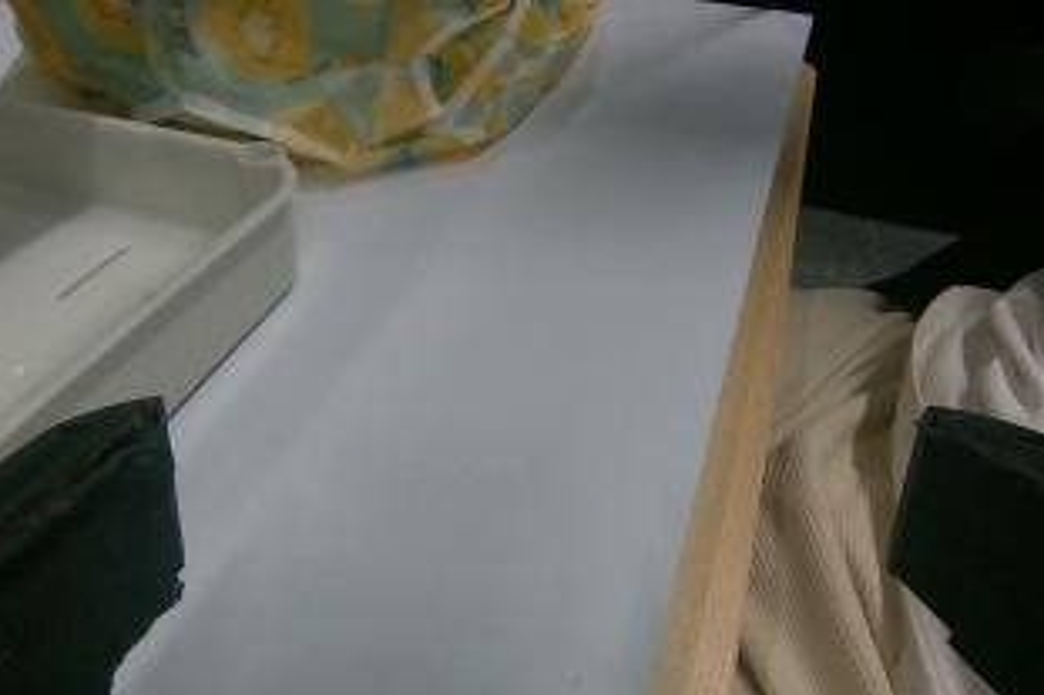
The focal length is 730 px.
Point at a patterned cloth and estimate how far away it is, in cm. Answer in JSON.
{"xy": [310, 58], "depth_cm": 31.1}
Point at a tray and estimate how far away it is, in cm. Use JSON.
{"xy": [88, 236], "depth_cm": 27.1}
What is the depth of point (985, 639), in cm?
7.4
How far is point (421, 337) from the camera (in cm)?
23.8
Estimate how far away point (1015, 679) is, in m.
0.072
